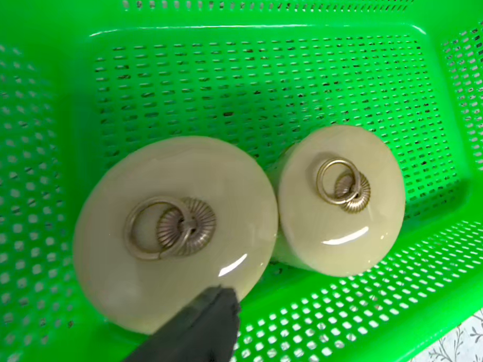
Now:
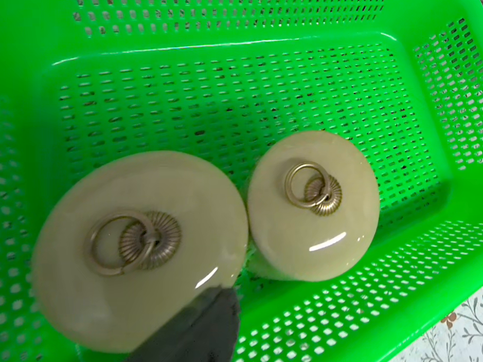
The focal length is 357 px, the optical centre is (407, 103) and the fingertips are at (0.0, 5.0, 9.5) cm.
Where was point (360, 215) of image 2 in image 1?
[386, 214]
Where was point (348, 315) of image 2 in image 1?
[367, 310]
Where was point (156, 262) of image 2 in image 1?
[191, 249]
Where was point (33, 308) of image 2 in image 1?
[67, 276]
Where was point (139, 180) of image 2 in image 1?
[176, 165]
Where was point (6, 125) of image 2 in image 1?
[46, 94]
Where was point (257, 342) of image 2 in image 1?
[276, 327]
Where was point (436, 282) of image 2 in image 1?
[455, 286]
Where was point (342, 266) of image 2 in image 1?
[365, 263]
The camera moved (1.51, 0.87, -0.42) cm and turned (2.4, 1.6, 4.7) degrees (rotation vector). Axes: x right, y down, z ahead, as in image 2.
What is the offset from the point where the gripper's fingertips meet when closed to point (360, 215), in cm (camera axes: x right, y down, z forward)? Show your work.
In image 1: (386, 214)
Lens distortion: small
Without the rotation = (386, 214) rotated by (-2.4, -1.6, -4.7) degrees = (386, 233)
Parallax in x = 386 - 360 = 26 px
Pixels from centre = 386 - 407 = -21 px
Depth = (focal length × move right - pixels from centre × move ahead) / parallax = (357 × 1.51 - (-21) × (-0.42)) / 26 = (539.07 - 8.82) / 26 = 530.25 / 26 = 20.4 cm
Right of the camera ≈ -2.7 cm
Down from the camera ≈ 6.0 cm
From the fingertips = (right, down, depth) - fingertips = (-2.7, 6.0, 20.4) - (0.0, 5.0, 9.5) = (-2.7, 1.0, 10.9) cm
If I closed now, would that point be between the fingertips? no
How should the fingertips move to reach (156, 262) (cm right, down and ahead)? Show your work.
In image 1: (191, 249)
Lens distortion: small
Without the rotation = (191, 249) rotated by (-2.4, -1.6, -4.7) degrees = (187, 288)
Parallax in x = 187 - 156 = 31 px
Pixels from centre = 187 - 407 = -220 px
Depth = (focal length × move right - pixels from centre × move ahead) / parallax = (357 × 1.51 - (-220) × (-0.42)) / 31 = (539.07 - 92.4) / 31 = 446.67 / 31 = 14.4 cm
Right of the camera ≈ -10.1 cm
Down from the camera ≈ 6.0 cm
From the fingertips = (right, down, depth) - fingertips = (-10.1, 6.0, 14.4) - (0.0, 5.0, 9.5) = (-10.1, 1.0, 4.9) cm
If I closed now, would that point be between the fingertips? no
